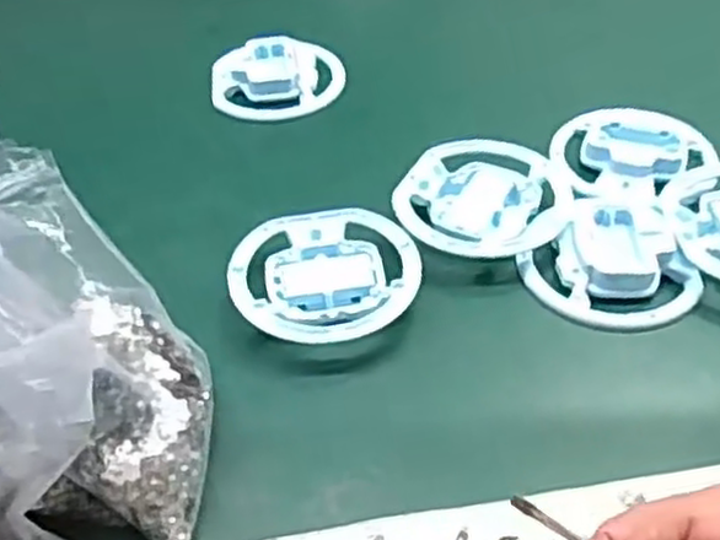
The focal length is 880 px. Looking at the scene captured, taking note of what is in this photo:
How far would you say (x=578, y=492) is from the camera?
1.329ft

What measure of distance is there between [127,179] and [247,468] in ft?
1.06

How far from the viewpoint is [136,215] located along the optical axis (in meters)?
0.61

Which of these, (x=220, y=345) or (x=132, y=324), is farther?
(x=220, y=345)

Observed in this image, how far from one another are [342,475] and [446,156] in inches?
9.19

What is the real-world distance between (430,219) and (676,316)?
151 millimetres

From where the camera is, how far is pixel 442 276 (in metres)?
0.53

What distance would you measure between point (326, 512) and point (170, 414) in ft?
0.28

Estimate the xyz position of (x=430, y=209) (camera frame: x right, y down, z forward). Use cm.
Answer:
(4.4, -3.8, 54.5)

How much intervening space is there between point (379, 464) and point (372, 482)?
0.037ft

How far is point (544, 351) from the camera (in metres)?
0.47

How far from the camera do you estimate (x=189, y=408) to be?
40.7cm

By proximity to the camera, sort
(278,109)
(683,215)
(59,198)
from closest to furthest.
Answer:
(59,198) → (683,215) → (278,109)

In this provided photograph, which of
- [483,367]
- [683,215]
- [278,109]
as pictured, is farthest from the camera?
[278,109]

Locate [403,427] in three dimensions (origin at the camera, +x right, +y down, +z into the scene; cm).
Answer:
(2.2, 8.0, 44.6)

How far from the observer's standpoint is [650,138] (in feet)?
1.94

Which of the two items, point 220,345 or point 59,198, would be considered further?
point 220,345

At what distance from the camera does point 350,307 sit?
0.48 m

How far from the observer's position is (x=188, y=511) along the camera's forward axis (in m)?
0.40

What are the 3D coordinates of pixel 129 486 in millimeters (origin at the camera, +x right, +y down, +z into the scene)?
(-99, 93, 377)

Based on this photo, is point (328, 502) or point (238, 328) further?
point (238, 328)

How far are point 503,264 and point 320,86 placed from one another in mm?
232

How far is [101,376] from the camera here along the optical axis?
38.3 cm
